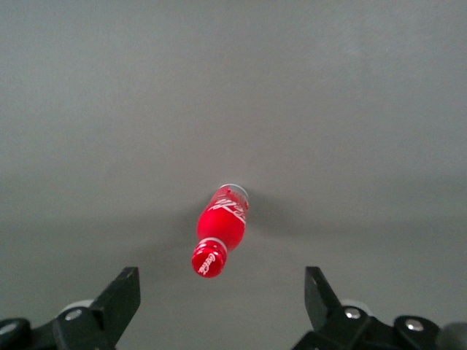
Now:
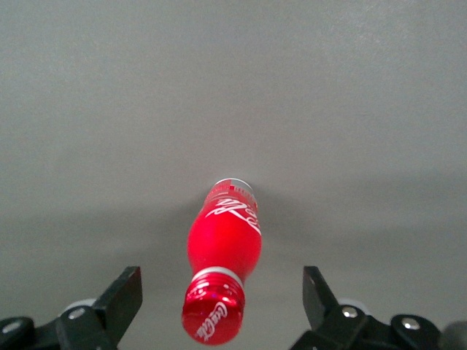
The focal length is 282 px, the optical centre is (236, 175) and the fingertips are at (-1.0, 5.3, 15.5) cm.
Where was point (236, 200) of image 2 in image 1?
[228, 200]
